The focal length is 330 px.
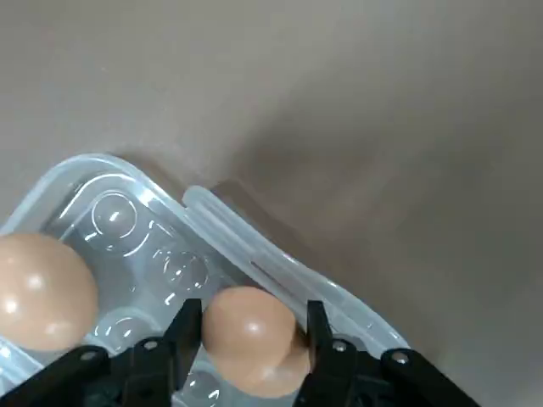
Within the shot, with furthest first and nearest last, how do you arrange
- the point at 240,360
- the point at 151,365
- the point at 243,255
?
the point at 243,255 → the point at 240,360 → the point at 151,365

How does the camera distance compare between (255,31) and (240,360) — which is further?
(255,31)

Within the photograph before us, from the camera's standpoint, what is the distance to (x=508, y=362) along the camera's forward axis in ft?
0.608

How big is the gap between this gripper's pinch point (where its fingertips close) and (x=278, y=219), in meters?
0.050

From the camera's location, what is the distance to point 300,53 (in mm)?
167

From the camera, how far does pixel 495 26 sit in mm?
169

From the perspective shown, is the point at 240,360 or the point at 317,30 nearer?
the point at 240,360

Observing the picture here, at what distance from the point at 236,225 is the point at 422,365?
95 millimetres

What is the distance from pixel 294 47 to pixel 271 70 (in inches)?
0.65

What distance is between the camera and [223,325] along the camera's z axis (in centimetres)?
14.0

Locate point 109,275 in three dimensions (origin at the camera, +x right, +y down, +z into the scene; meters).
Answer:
(-0.085, 0.035, 0.171)

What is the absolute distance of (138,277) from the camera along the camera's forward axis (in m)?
0.171

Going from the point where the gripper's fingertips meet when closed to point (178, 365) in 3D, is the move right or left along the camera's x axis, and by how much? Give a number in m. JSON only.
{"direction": "left", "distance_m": 0.024}

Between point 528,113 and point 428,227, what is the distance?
80 mm

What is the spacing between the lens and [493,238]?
0.179 metres

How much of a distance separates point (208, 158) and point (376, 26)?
10.9cm

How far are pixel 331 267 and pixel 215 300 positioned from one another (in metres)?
0.065

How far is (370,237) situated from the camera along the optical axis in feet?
0.579

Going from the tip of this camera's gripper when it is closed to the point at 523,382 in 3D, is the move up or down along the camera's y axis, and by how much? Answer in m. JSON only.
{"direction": "down", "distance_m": 0.049}

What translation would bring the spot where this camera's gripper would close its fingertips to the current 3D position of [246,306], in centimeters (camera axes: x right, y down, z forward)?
(-0.3, -0.8, -1.3)

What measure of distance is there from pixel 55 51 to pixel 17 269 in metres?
0.108

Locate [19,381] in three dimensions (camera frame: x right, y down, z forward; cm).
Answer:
(-13.1, 9.0, 16.8)

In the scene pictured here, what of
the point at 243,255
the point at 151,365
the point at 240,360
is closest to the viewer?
the point at 151,365

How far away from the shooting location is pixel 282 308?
5.85 inches

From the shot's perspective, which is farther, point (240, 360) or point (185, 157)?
point (185, 157)

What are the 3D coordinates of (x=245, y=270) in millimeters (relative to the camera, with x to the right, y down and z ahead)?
(-14, 31, 164)

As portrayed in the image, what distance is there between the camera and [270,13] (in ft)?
0.542
